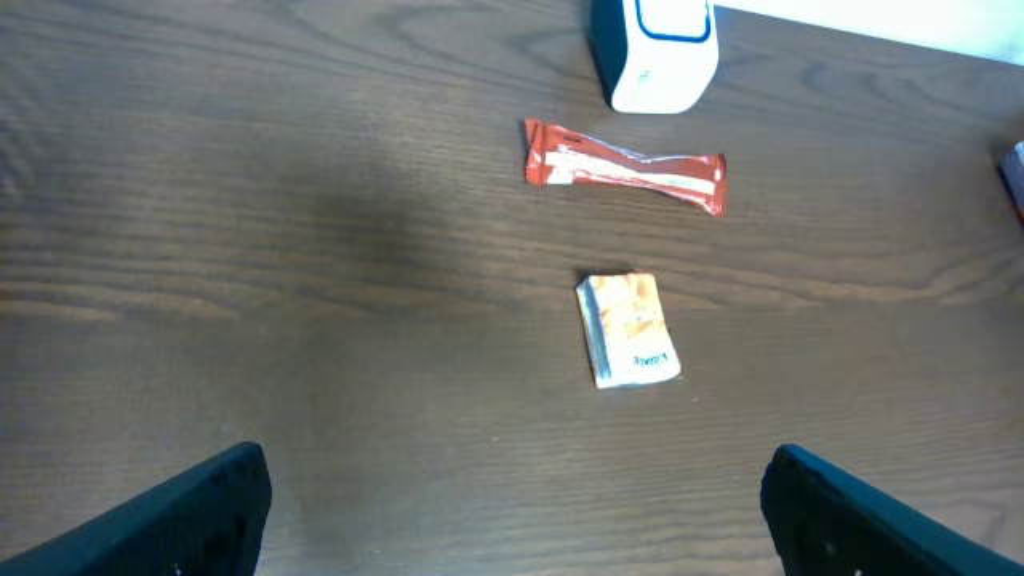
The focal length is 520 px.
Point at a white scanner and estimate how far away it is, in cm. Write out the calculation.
Position in the image: (652, 34)
Edge pixels: (596, 56), (717, 56)
Span in the image = 717 - 596 = 121 px
Actual span ≈ 10.1 cm
Distance = focal length × actual span / span in the image = 520 × 10.1 / 121 = 43.4 cm
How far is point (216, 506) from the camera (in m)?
0.079
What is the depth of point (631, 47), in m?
0.399
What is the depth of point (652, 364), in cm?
33.6
